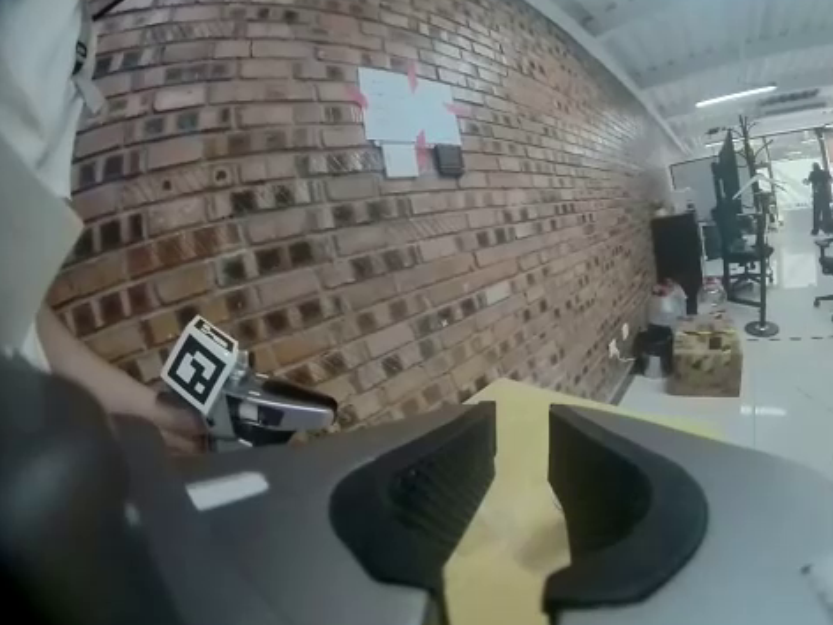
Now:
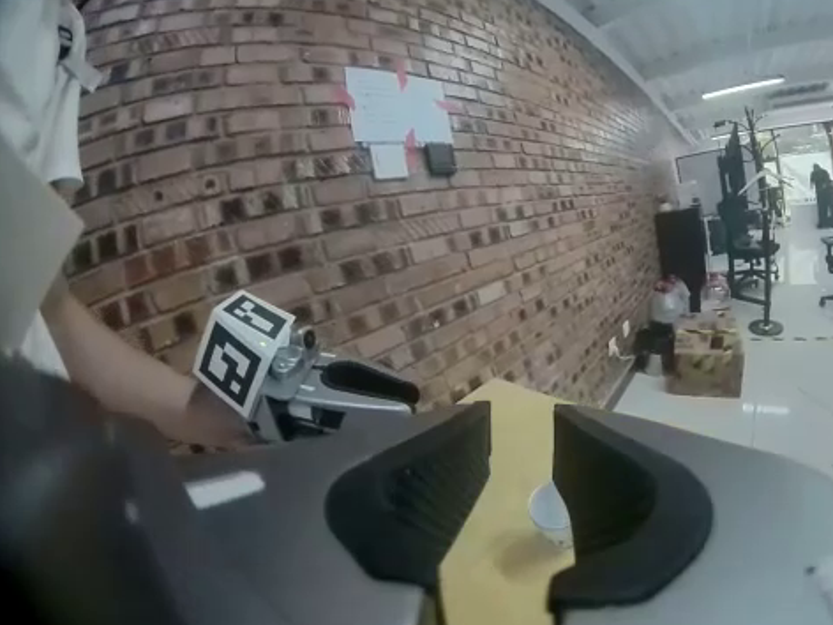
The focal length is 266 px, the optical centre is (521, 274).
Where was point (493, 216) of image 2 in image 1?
[499, 217]
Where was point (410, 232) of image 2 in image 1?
[419, 230]
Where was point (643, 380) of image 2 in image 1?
[642, 382]
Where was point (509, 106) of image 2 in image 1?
[513, 112]
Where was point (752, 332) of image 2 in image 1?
[749, 333]
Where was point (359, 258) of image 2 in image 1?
[369, 255]
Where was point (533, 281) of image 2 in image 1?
[537, 282]
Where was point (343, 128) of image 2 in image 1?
[355, 126]
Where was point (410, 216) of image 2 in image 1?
[420, 214]
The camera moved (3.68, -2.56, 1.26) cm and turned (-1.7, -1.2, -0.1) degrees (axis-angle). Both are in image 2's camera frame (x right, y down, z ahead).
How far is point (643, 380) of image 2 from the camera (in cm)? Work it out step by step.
In image 1: (642, 382)
Lens distortion: too large to triangulate
Depth ~ 168.4 cm
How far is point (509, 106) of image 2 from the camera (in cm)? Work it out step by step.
In image 1: (513, 112)
Lens distortion: too large to triangulate
Depth ~ 92.9 cm
